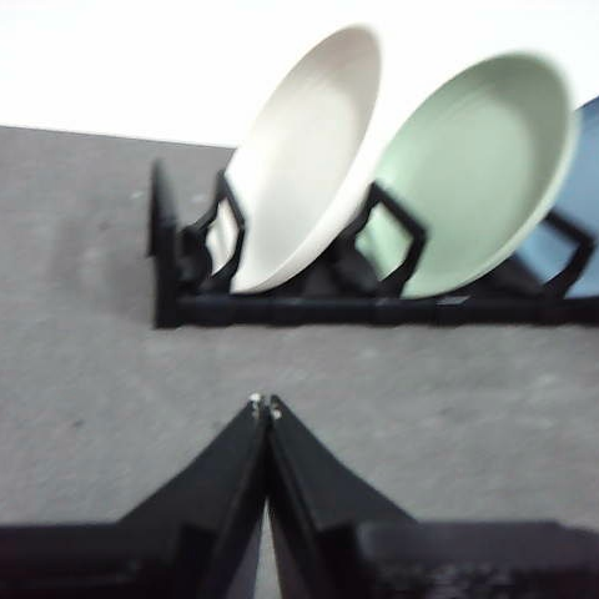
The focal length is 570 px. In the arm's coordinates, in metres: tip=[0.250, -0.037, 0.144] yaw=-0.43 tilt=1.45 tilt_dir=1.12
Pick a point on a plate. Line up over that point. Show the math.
Plate: at (476, 162)
Where the gripper would land: below the picture
Error right in the picture ≈ 0.171 m
Error up in the picture ≈ 0.352 m
Picture right, in the arm's axes = (cos(yaw), sin(yaw)) = (cos(-0.43), sin(-0.43)) = (0.909, -0.417)
Picture up, in the arm's axes = (-sin(yaw), cos(yaw)) = (0.417, 0.909)
Move = error right × picture right + error up × picture up = 0.171 × (0.909, -0.417) + 0.352 × (0.417, 0.909) = (0.302, 0.249) m
Goal = tip + move = (0.250, -0.037) + (0.302, 0.249) = (0.552, 0.212) m
Length of the move = √(0.302² + 0.249²) = 0.391 m
Lined up to begin with (within 0.02 m)? 0.391 ≥ 0.02, so no
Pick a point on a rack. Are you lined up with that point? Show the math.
Rack: at (337, 290)
Where the gripper would land: below the picture
Error right in the picture ≈ 0.076 m
Error up in the picture ≈ 0.304 m
Picture right, in the arm's axes = (cos(yaw), sin(yaw)) = (cos(-0.43), sin(-0.43)) = (0.909, -0.417)
Picture up, in the arm's axes = (-sin(yaw), cos(yaw)) = (0.417, 0.909)
Move = error right × picture right + error up × picture up = 0.076 × (0.909, -0.417) + 0.304 × (0.417, 0.909) = (0.196, 0.245) m
Goal = tip + move = (0.250, -0.037) + (0.196, 0.245) = (0.446, 0.208) m
Length of the move = √(0.196² + 0.245²) = 0.314 m
Lined up (within 0.02 m)? 0.314 ≥ 0.02, so no
